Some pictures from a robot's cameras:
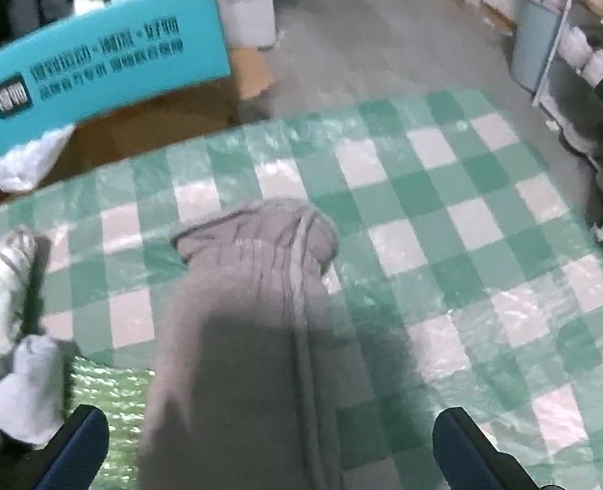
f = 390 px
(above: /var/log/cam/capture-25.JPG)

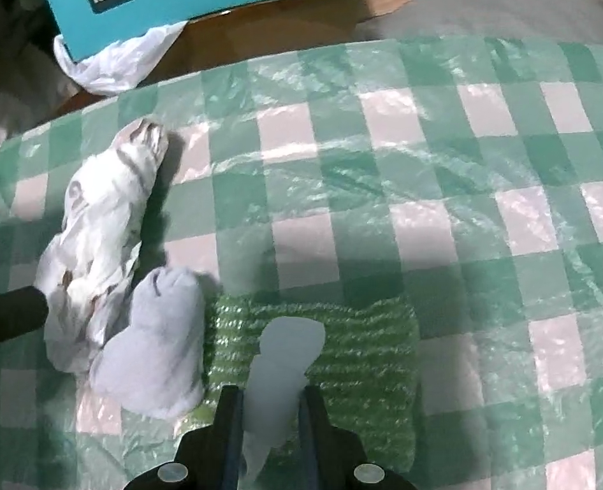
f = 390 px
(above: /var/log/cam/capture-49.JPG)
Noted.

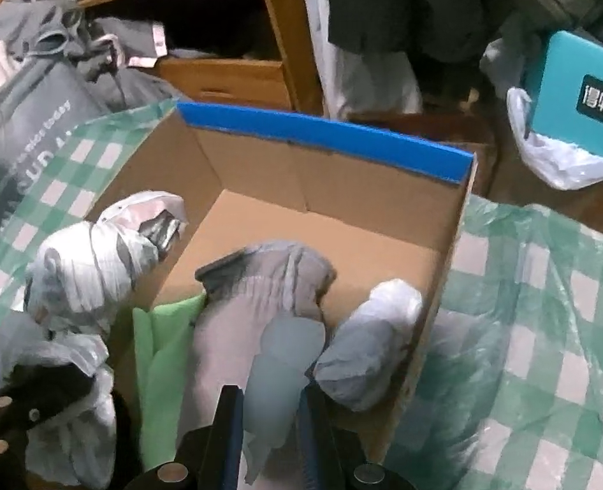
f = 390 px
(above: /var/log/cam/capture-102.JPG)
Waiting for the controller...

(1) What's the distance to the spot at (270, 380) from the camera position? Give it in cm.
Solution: 11.8 cm
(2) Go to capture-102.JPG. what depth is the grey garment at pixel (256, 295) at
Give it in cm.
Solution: 24.5 cm
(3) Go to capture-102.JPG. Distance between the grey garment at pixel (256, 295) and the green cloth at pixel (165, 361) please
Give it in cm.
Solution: 9.5 cm
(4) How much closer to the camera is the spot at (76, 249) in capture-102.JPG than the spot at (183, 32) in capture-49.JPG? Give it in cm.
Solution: 25.2 cm
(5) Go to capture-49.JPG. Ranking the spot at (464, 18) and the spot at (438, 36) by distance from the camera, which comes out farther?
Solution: the spot at (464, 18)
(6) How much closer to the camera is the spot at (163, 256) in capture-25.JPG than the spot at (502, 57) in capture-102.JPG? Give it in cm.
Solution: 22.6 cm
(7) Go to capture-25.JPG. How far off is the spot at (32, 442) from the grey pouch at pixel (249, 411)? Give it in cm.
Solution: 13.9 cm
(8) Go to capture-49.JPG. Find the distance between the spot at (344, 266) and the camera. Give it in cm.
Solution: 19.1 cm
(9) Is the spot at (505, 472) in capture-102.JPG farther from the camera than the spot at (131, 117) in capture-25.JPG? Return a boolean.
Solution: false
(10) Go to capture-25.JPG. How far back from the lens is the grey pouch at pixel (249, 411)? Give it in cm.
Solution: 16.6 cm
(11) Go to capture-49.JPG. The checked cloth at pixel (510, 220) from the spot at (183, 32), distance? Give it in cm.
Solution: 38.1 cm
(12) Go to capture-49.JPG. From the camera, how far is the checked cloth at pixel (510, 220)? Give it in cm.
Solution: 18.6 cm
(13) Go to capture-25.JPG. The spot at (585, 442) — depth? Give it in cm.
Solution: 17.0 cm
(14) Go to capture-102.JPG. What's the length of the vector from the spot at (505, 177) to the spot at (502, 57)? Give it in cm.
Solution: 20.6 cm
